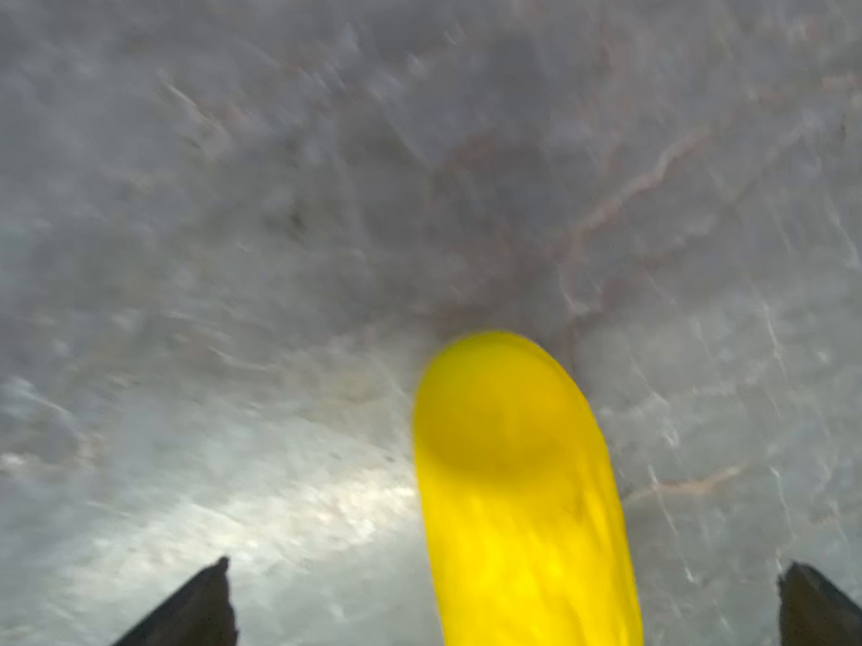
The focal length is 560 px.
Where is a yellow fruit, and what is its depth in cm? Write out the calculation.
Pixel: (533, 576)
Edge pixels: (433, 579), (627, 545)
Apparent size = sqrt((627 - 433)^2 + (579 - 545)^2) = 197 px
Actual size: about 4.8 cm
Depth = focal length * actual size / apparent size = 560 * 4.8 / 197 = 13.6 cm
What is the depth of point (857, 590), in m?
0.202
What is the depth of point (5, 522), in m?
0.153
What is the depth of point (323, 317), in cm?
16.0
